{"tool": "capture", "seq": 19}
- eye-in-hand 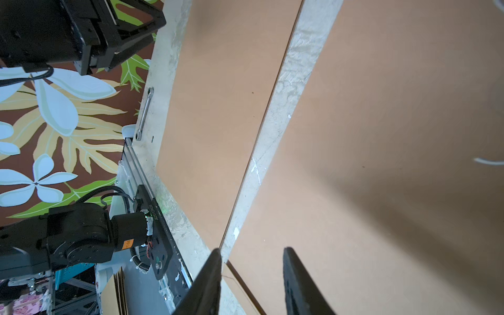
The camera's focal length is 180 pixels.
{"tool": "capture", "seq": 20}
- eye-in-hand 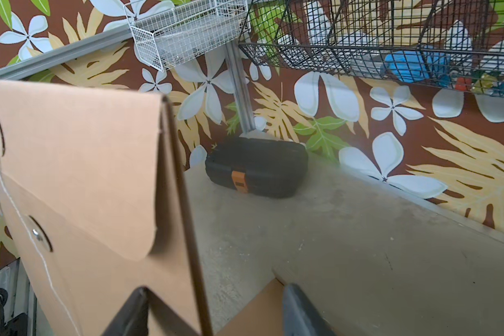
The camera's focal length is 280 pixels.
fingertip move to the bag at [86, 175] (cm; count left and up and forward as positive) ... +4.4, +3.7, +1.6
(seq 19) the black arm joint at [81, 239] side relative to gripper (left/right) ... left
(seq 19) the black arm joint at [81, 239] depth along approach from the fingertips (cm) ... 13.0
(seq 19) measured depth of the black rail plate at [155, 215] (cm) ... 37.1
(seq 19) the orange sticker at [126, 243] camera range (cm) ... 33.1
